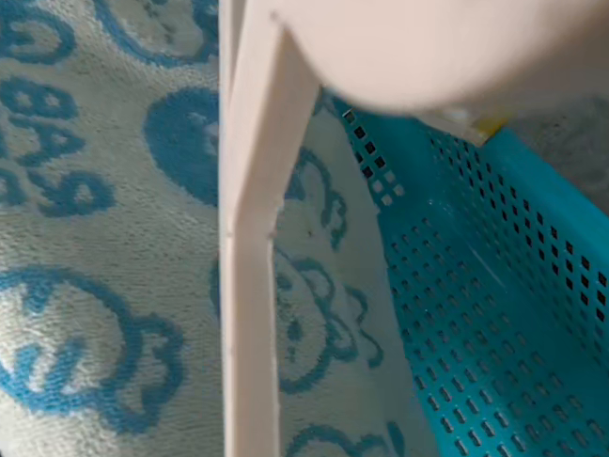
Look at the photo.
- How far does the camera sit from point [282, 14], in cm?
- 7.1 centimeters.
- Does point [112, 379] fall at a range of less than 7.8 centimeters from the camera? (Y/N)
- N.
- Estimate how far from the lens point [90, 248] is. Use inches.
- 5.8 inches.
